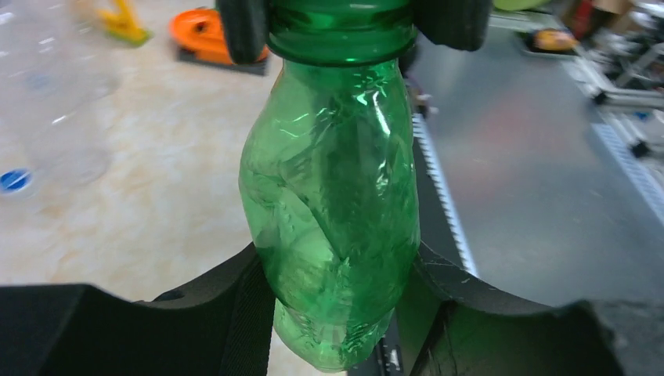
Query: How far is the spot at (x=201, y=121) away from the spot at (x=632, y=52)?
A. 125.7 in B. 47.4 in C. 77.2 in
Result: A
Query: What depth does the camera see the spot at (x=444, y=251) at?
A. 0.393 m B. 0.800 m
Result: A
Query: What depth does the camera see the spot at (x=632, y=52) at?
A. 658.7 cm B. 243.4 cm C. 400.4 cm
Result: B
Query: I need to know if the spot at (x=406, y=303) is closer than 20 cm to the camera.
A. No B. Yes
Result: B
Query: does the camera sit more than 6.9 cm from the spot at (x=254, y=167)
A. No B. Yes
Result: B
